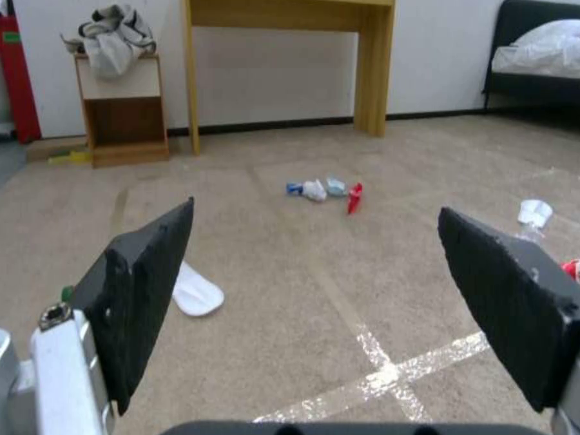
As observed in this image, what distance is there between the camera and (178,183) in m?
1.511

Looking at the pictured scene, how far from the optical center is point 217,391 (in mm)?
610

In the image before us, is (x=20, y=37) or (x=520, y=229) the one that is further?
(x=20, y=37)

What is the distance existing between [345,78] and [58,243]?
2.206m

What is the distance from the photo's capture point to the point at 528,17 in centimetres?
296.4

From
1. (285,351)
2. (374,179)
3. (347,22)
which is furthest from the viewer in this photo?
(347,22)

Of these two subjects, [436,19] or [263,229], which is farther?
[436,19]

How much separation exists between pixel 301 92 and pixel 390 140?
2.495 feet

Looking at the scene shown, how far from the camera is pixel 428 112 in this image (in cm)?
293.4

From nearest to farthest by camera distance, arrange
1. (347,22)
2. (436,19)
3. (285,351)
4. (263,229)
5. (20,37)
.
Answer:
(285,351) → (263,229) → (20,37) → (347,22) → (436,19)

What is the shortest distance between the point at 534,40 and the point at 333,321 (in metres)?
3.222

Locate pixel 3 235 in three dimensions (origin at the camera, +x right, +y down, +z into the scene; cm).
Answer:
(-96.7, 4.6, 106.0)

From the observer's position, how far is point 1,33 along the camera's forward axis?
180.7 cm

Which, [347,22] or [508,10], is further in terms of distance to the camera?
[508,10]

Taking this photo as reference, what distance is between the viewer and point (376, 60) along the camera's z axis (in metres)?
2.253

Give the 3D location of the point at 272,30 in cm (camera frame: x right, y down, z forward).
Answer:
(-12.6, -104.0, 231.5)

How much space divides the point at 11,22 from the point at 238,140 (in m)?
1.374

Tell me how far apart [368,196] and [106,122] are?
60.04 inches

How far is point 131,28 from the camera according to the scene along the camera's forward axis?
1580 mm

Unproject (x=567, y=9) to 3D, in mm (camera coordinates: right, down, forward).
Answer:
(2811, -1575, 3121)

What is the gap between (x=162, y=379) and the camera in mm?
631

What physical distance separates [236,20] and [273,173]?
1023mm

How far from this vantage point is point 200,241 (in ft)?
3.516
